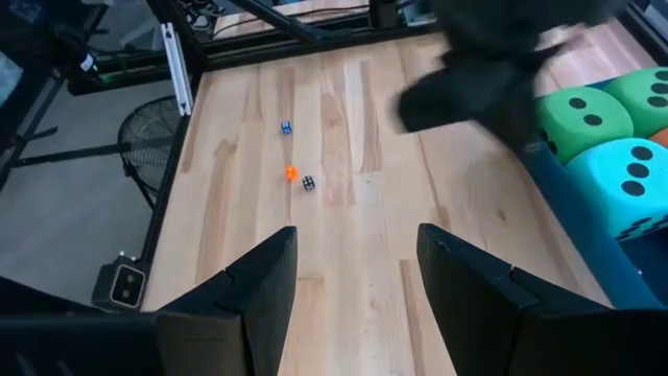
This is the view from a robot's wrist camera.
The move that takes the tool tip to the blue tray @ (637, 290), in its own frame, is 25 cm to the right, 13 cm down and 15 cm forward.
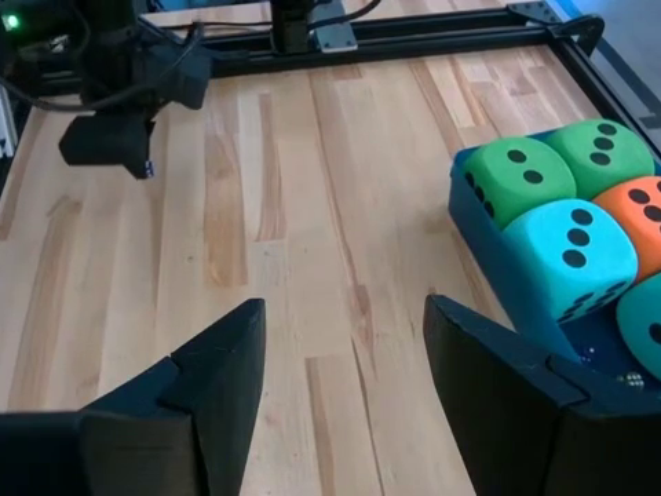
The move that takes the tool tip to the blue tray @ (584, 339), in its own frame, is 22 cm to the right, 15 cm down and 23 cm forward.
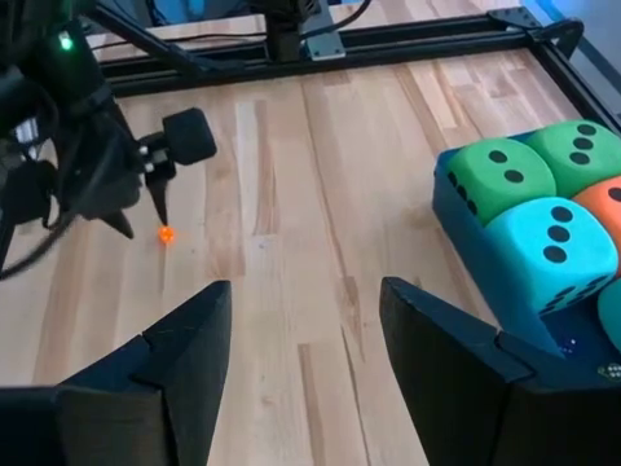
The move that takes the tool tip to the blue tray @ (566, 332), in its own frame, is 25 cm to the right, 16 cm down and 22 cm forward.
